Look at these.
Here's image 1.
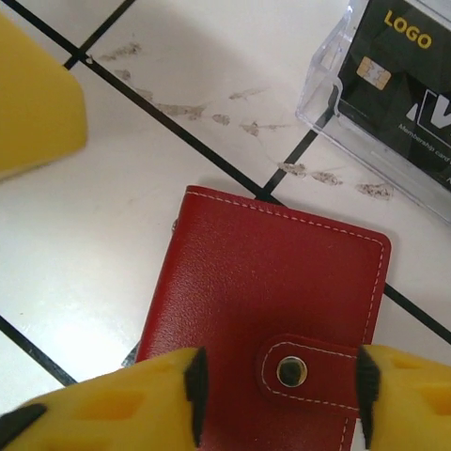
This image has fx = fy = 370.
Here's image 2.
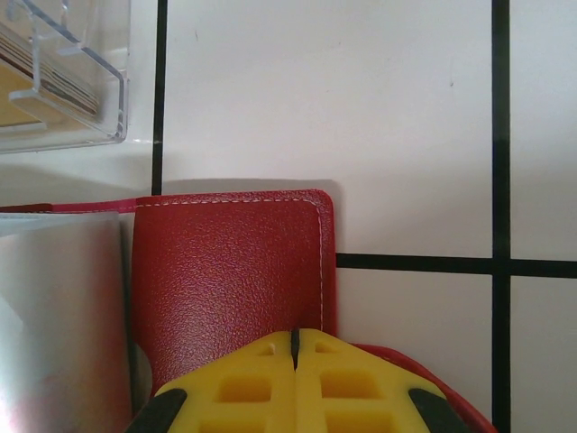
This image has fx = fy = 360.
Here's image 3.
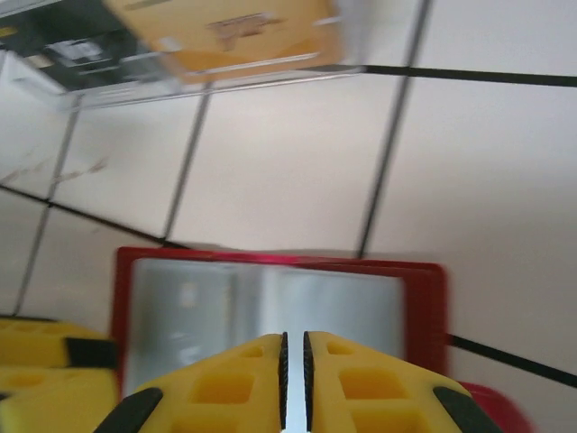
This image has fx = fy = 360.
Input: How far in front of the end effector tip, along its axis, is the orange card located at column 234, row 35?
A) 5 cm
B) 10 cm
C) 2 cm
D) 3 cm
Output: B
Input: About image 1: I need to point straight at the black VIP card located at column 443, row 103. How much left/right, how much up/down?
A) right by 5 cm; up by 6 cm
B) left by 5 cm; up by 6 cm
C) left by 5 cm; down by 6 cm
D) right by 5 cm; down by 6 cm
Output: A
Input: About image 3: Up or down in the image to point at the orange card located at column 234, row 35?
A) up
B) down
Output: A
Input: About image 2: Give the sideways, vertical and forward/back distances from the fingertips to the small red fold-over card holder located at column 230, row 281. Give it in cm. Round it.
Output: left by 2 cm; up by 1 cm; forward by 1 cm
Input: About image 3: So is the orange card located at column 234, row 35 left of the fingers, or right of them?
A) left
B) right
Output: A
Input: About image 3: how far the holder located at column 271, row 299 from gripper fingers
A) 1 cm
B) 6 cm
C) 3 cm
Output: B
